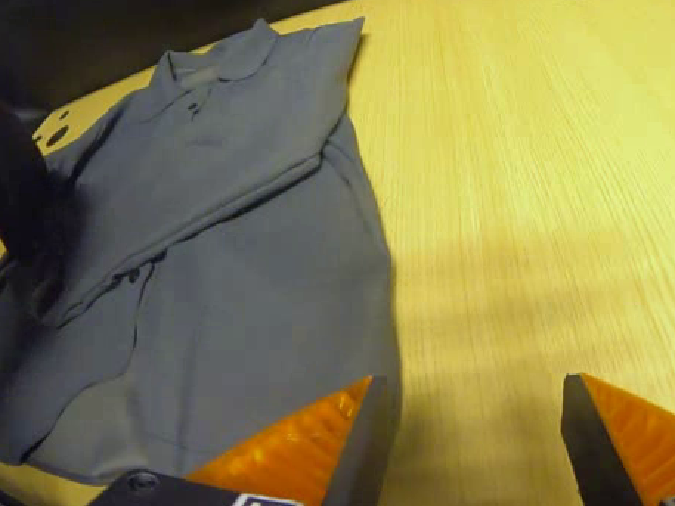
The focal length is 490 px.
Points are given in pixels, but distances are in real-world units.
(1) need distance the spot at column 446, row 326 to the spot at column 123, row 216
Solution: About 13.0 inches.
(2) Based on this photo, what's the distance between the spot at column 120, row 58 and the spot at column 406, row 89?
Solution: I'd say 21.9 inches.
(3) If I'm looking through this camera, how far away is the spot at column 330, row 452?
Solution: Roughly 4.4 inches from the viewpoint.
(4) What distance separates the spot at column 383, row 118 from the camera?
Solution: It's about 15.4 inches away.
